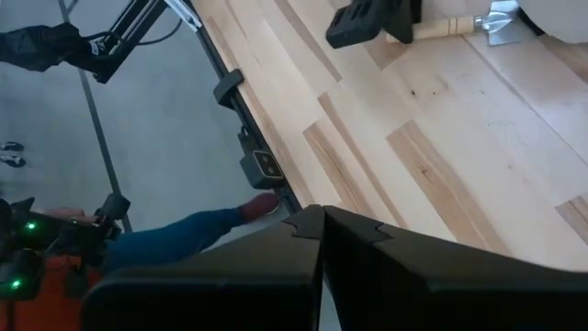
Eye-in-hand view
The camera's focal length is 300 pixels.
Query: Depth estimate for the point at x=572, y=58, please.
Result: The depth of the point at x=572, y=58 is 0.285 metres.
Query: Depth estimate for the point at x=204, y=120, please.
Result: The depth of the point at x=204, y=120 is 1.705 metres.
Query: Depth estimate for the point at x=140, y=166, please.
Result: The depth of the point at x=140, y=166 is 1.942 metres.
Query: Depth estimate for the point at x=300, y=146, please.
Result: The depth of the point at x=300, y=146 is 0.417 metres.
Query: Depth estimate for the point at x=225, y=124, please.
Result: The depth of the point at x=225, y=124 is 1.626 metres.
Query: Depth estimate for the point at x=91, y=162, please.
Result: The depth of the point at x=91, y=162 is 2.221 metres.
